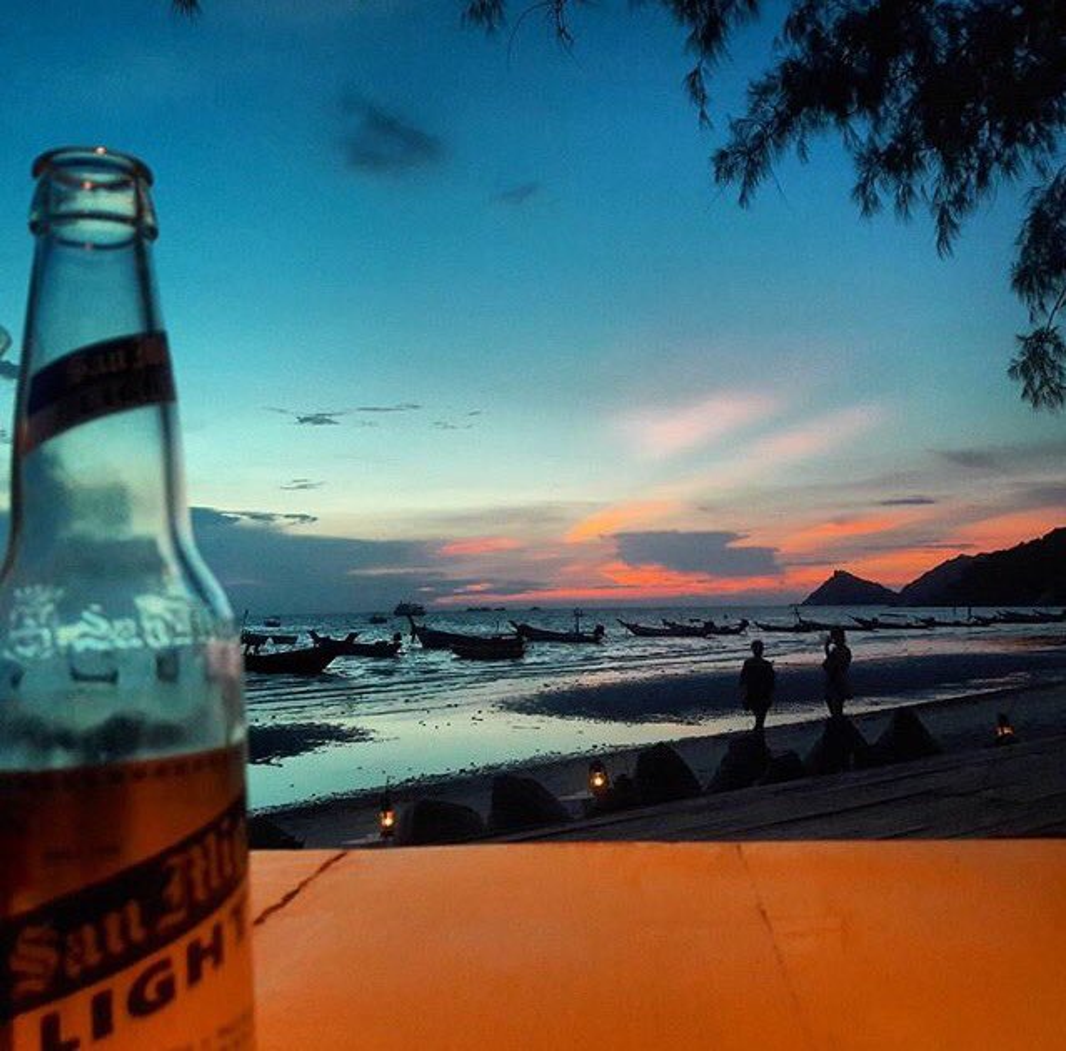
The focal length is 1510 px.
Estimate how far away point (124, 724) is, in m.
0.33
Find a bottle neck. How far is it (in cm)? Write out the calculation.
Position in the image: (95, 404)
Edge pixels: (75, 224), (102, 558)
Size in the image = sqrt((102 - 75)**2 + (558 - 224)**2) = 335 px
Real size ~ 7.5 cm
Distance = focal length * real size / size in the image = 1510 * 7.5 / 335 = 33.8 cm
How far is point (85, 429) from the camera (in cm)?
33.4
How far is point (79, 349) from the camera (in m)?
0.33
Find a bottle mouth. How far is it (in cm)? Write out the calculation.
Position in the image: (92, 197)
Edge pixels: (37, 186), (154, 211)
Size in the image = sqrt((154 - 37)**2 + (211 - 186)**2) = 120 px
Real size ~ 2.7 cm
Distance = focal length * real size / size in the image = 1510 * 2.7 / 120 = 34.0 cm
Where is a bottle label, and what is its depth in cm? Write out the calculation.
Position in the image: (97, 384)
Edge pixels: (20, 427), (169, 351)
Size in the image = sqrt((169 - 20)**2 + (427 - 351)**2) = 167 px
Real size ~ 3.7 cm
Distance = focal length * real size / size in the image = 1510 * 3.7 / 167 = 33.5 cm
